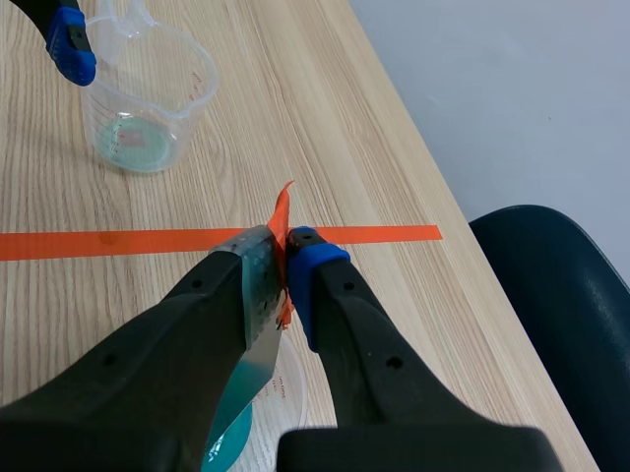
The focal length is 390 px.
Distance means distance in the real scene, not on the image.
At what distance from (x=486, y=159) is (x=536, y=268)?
57.0 cm

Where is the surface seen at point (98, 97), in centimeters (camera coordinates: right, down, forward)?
(-15.1, -9.3, 25.9)

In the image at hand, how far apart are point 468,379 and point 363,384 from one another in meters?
0.35

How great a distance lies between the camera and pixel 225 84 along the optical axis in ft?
1.38

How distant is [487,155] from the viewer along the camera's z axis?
96.8cm

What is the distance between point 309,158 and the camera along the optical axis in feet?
1.38

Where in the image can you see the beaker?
(258,418)

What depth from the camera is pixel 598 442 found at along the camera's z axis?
41.4 cm

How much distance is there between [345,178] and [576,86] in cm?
67.9

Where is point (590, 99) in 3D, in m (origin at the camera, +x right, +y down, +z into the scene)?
(0.575, -0.288, 0.813)

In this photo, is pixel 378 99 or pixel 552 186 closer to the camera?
pixel 378 99

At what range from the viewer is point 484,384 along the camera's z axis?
14.59 inches

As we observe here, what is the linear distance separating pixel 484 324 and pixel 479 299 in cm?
2.9

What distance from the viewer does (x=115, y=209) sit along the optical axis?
0.29m

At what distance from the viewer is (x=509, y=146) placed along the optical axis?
3.062ft

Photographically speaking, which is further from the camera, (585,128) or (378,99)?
(585,128)

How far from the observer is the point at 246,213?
0.34 m

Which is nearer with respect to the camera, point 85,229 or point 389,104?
point 85,229
